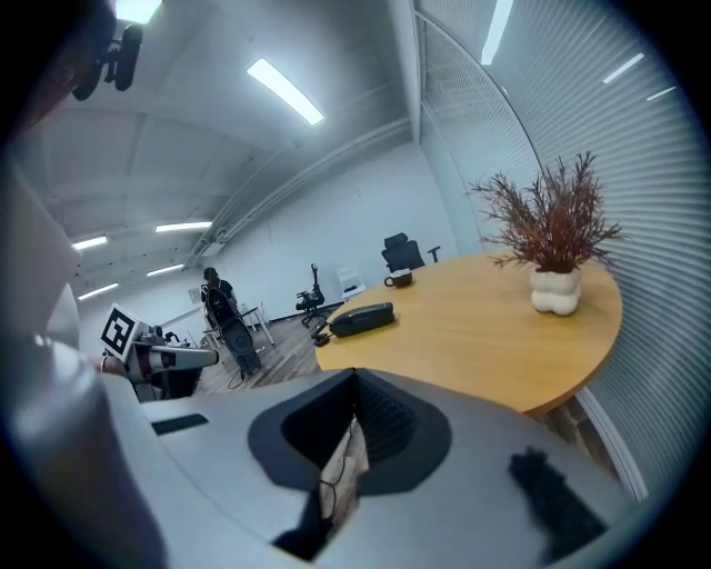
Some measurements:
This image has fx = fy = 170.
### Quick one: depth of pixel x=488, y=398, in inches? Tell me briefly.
The depth of pixel x=488, y=398 is 5.8 in.

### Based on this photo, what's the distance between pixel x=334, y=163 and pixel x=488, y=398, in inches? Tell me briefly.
Pixel x=334, y=163 and pixel x=488, y=398 are 137.7 in apart.

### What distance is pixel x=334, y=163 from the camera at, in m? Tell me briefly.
The estimated depth of pixel x=334, y=163 from the camera is 2.650 m.

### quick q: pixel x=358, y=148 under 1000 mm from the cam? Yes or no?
no

